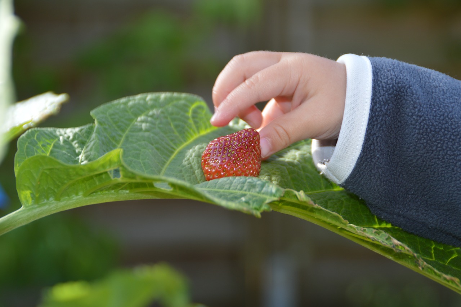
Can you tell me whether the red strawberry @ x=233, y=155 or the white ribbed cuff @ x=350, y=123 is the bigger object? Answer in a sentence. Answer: In the comparison of the red strawberry @ x=233, y=155 and the white ribbed cuff @ x=350, y=123, the larger is the white ribbed cuff.
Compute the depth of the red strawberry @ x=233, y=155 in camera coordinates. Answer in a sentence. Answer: The estimated depth of the red strawberry @ x=233, y=155 from the camera is 38.0 centimeters.
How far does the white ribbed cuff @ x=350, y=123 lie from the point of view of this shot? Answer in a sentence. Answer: Looking through the camera, the white ribbed cuff @ x=350, y=123 is about 38.5 centimeters away.
